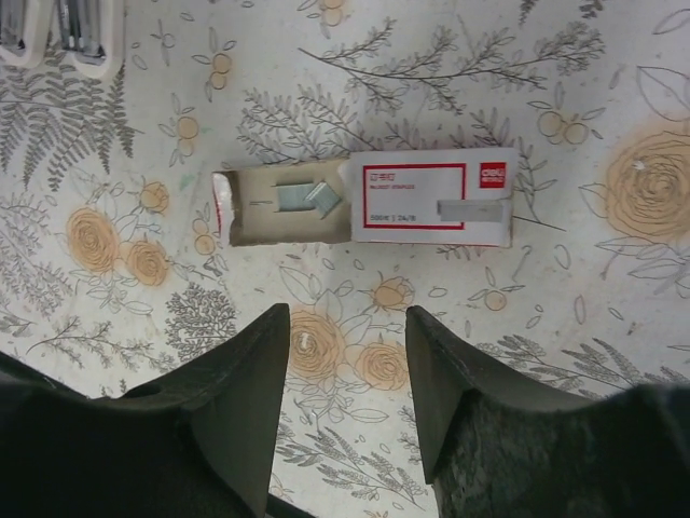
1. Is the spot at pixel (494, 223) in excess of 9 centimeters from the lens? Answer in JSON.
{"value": true}
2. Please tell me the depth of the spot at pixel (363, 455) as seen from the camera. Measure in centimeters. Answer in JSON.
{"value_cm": 23.1}
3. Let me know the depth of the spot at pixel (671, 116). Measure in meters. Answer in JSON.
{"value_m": 0.154}
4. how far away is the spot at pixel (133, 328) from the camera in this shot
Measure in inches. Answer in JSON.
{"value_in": 10.2}
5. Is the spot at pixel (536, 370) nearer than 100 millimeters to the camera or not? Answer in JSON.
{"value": false}
